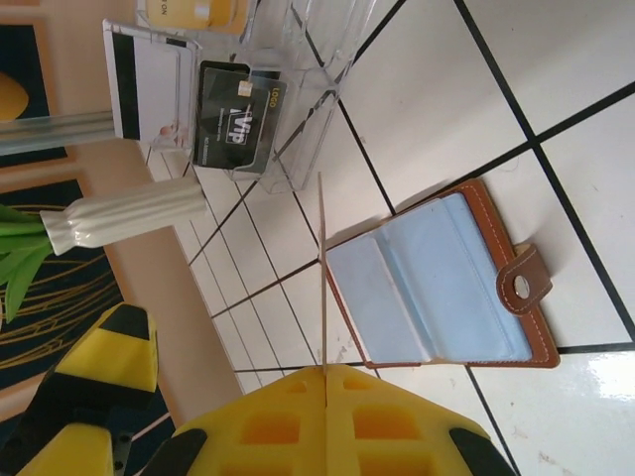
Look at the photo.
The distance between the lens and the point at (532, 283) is 7 inches.
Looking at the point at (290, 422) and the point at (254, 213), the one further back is the point at (254, 213).
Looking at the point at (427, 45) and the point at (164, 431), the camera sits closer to the point at (427, 45).
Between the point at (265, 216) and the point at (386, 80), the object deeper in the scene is the point at (265, 216).
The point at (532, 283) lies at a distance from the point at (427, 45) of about 5 inches.
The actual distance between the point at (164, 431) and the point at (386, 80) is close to 26 inches.
